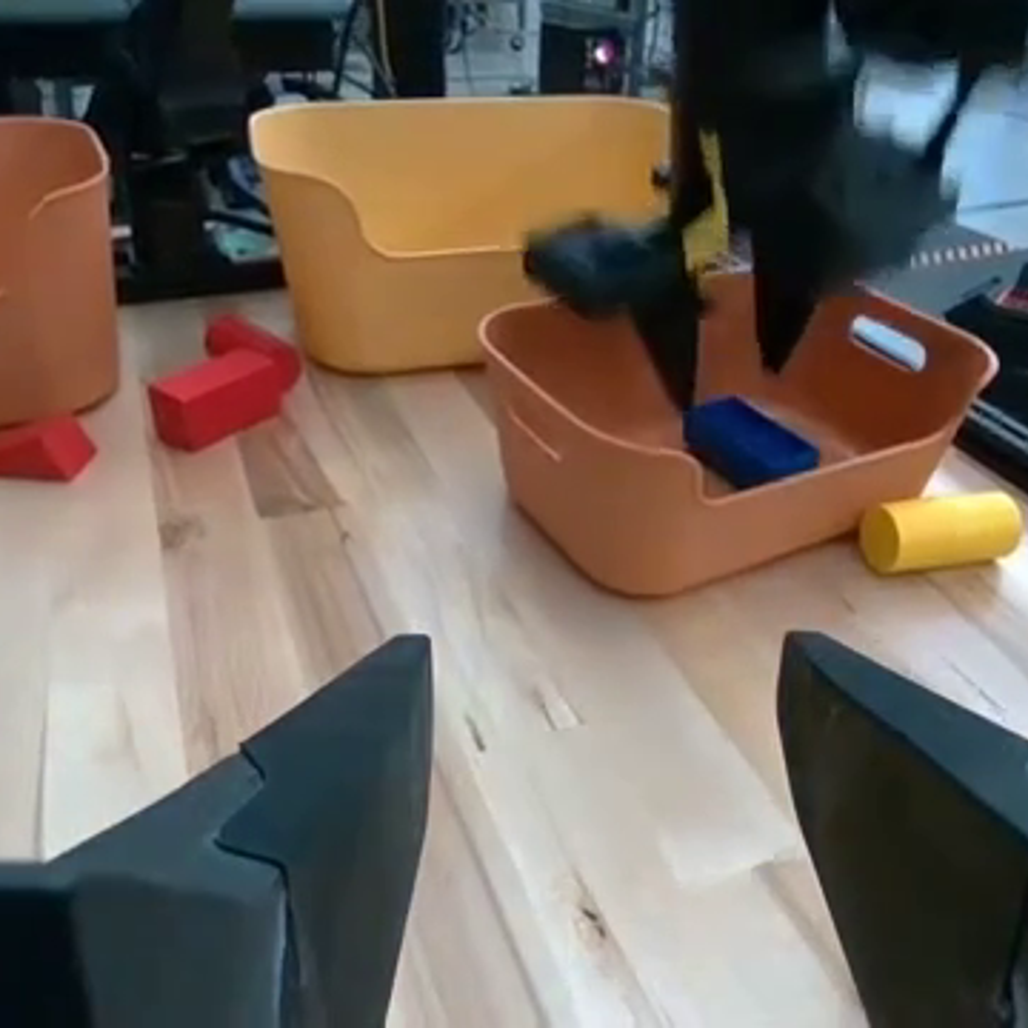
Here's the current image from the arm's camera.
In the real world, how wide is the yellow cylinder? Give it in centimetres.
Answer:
3.0 centimetres
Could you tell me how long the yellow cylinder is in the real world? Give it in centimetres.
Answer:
7.1 centimetres
